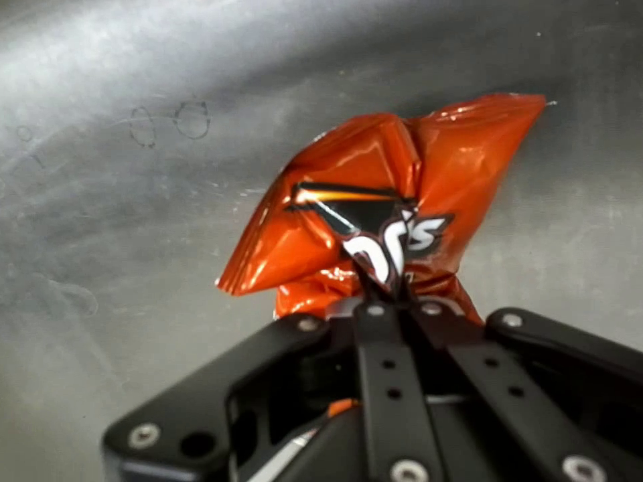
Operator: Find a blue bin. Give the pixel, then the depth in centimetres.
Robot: This photo doesn't show any blue bin.
Operator: Of the spot at pixel <148, 21> and the spot at pixel <451, 239>, which sits deeper in the scene?
Robot: The spot at pixel <148, 21>.
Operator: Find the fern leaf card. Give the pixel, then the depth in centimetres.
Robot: The camera can't see the fern leaf card from here.
Operator: Which is the more distant of the spot at pixel <56, 211> and the spot at pixel <303, 333>?
Robot: The spot at pixel <56, 211>.
